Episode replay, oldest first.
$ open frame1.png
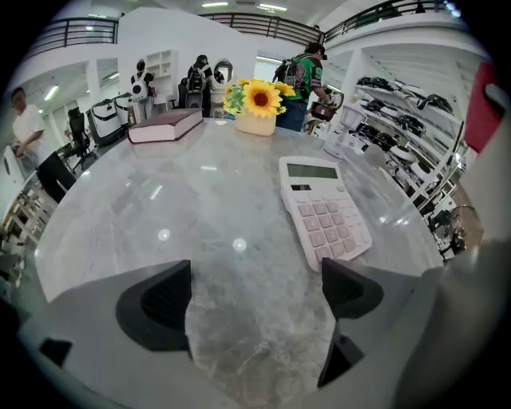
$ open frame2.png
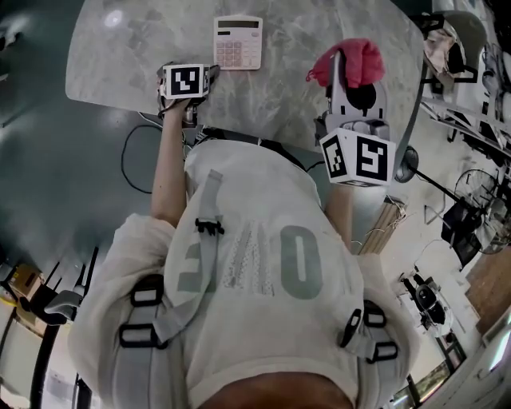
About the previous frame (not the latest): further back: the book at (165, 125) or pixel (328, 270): The book at (165, 125)
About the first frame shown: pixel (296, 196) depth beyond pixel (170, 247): 1.7 in
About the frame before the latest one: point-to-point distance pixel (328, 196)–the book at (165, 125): 13.9 in
